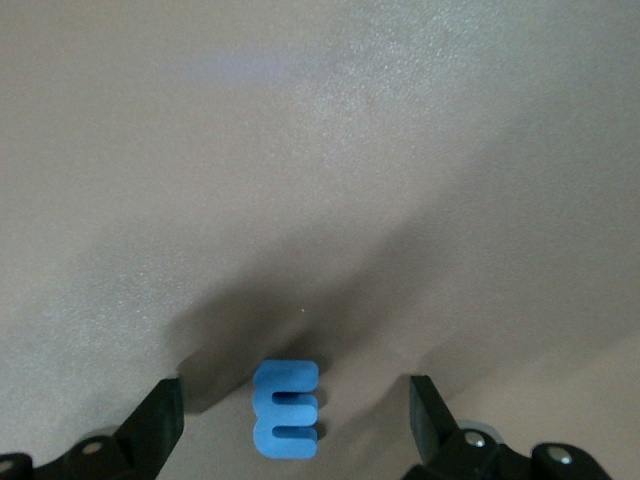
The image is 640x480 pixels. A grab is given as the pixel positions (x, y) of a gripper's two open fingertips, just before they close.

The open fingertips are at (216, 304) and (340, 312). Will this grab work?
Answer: No

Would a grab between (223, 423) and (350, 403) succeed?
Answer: Yes

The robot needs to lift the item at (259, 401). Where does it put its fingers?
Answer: [[227, 403], [346, 405]]

